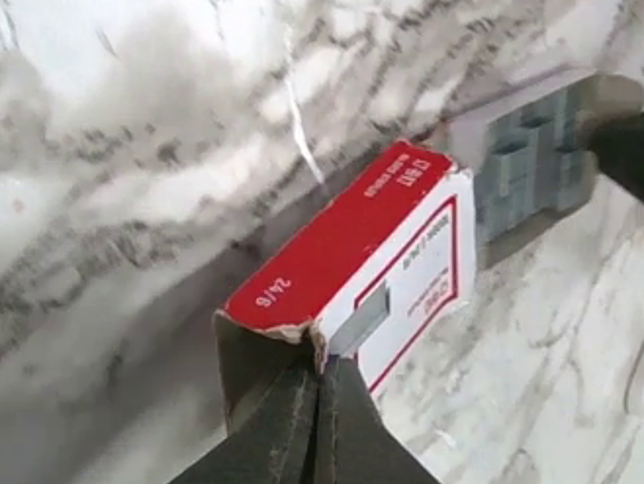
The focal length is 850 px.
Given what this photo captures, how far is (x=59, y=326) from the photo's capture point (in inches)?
5.23

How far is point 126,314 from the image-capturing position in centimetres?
14.3

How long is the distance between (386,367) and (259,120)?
0.174 ft

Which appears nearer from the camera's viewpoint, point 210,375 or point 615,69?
point 210,375

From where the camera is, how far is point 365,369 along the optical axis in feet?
0.518

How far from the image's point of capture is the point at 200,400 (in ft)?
0.527

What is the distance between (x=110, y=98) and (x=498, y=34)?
12.1 cm

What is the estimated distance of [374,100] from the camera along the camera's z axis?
0.184 metres

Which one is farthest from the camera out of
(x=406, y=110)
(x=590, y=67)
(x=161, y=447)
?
(x=590, y=67)

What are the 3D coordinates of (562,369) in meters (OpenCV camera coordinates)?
(0.088, 0.046, 0.303)

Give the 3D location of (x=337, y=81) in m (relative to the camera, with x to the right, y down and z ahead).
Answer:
(0.003, -0.032, 0.173)

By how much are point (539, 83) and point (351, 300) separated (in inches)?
4.78

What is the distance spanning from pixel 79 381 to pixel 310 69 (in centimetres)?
7.2

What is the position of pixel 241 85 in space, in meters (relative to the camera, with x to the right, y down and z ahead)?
(-0.014, -0.028, 0.152)

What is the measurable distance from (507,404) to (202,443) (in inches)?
5.43

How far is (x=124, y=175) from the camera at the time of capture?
5.37 inches

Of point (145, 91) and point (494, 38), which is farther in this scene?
point (494, 38)

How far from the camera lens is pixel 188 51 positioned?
142 millimetres

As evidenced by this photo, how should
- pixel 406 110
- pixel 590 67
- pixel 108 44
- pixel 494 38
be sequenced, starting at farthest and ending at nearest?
pixel 590 67
pixel 494 38
pixel 406 110
pixel 108 44

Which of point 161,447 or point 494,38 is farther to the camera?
point 494,38

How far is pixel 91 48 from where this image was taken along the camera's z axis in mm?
127

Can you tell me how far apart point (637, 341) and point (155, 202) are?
28.5cm

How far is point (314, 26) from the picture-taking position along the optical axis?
16.4cm
